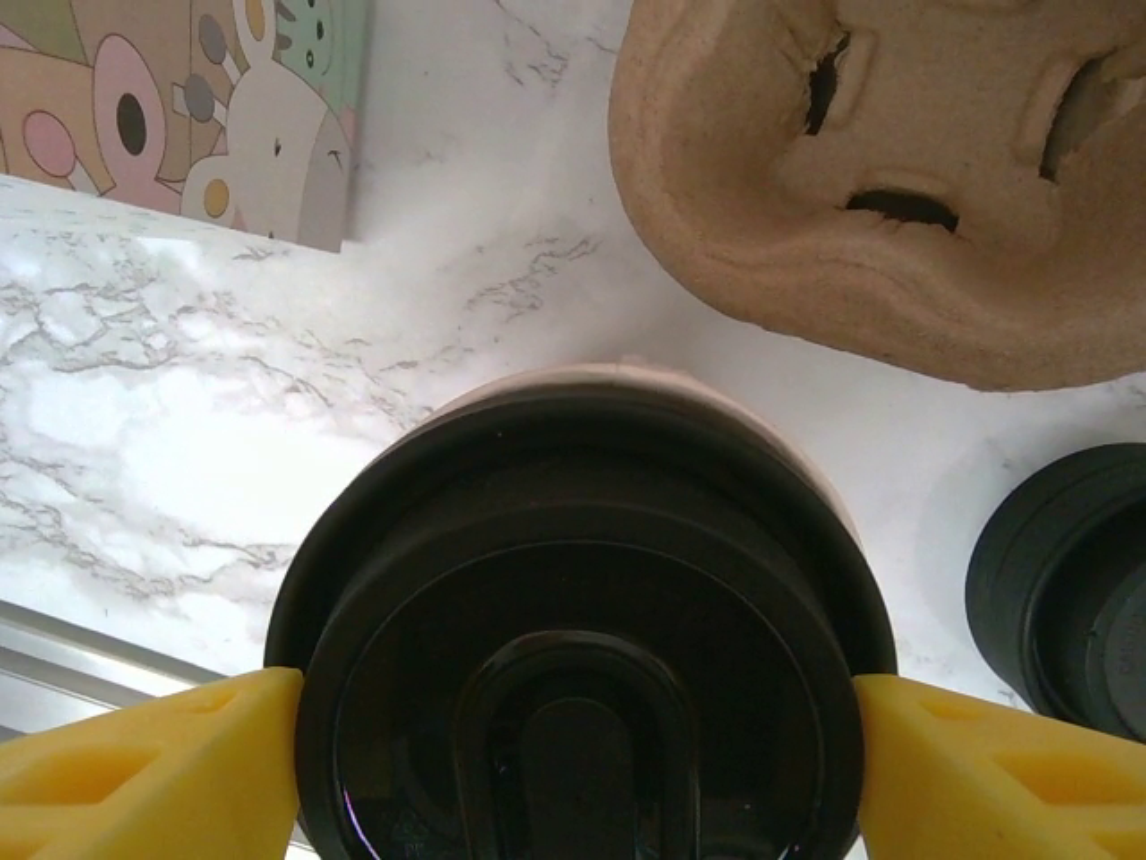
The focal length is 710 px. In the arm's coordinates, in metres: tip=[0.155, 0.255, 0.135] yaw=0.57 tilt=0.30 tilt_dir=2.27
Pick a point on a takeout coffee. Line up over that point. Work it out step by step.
Takeout coffee: at (575, 538)
Spot straight below the gripper: (576, 703)
Gap right in the picture: about 0.000 m
Gap up in the picture: about 0.026 m
Picture right, in the arm's axes = (cos(yaw), sin(yaw)) = (cos(0.57), sin(0.57)) = (0.842, 0.540)
Picture up, in the arm's axes = (-sin(yaw), cos(yaw)) = (-0.540, 0.842)
Move = gap right * picture right + gap up * picture up = 0.000 * (0.842, 0.540) + 0.026 * (-0.540, 0.842) = (-0.014, 0.022) m
New position = tip + move = (0.155, 0.255) + (-0.014, 0.022) = (0.141, 0.277) m
Length of the move = sqrt((-0.014)^2 + 0.022^2) = 0.026 m
Lined up before moving (within 0.02 m)? 0.026 >= 0.02, so no
